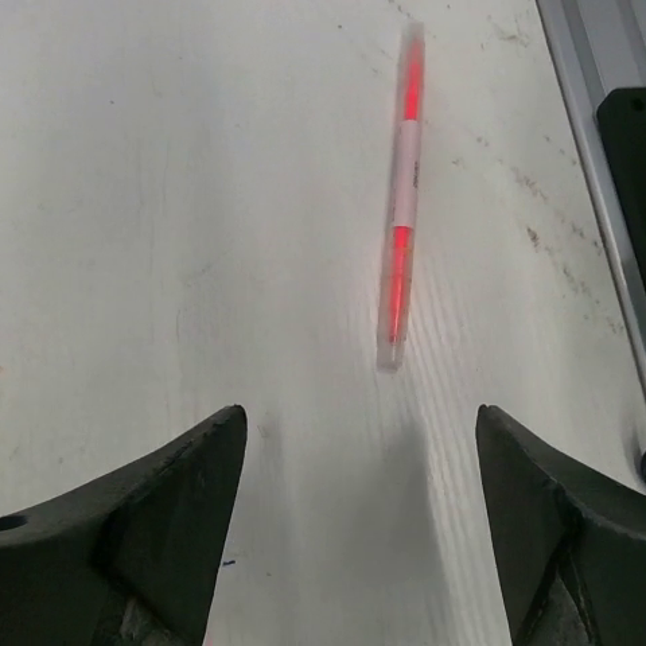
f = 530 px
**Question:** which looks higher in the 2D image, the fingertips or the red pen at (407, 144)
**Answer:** In the 2D image, the red pen at (407, 144) appears higher than the fingertips.

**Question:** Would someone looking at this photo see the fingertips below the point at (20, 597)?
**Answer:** No.

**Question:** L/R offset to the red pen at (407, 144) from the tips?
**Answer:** To be in line with the red pen at (407, 144), the fingertips should slide 0.6 inches to the right.

